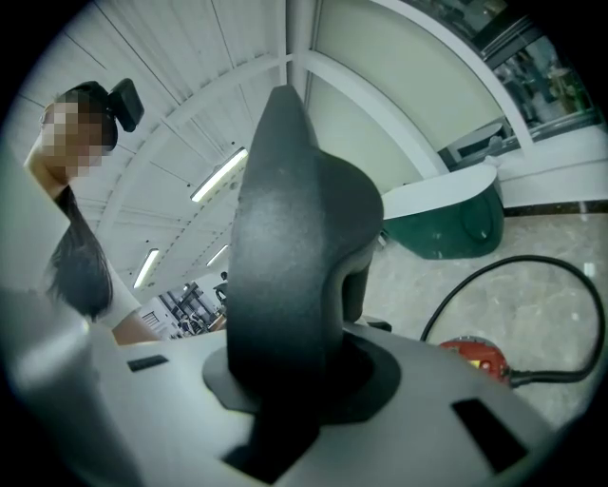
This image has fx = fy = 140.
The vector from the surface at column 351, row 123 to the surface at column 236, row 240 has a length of 2159 millimeters.
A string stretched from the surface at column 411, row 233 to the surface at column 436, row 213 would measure 307 millimeters.
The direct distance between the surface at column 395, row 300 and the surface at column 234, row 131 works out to 2926 millimeters.
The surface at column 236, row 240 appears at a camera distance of 63 millimeters.
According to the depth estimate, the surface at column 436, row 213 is 724 millimeters from the camera.
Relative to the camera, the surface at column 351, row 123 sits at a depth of 1448 millimeters.
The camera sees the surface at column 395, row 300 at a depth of 1053 millimeters.
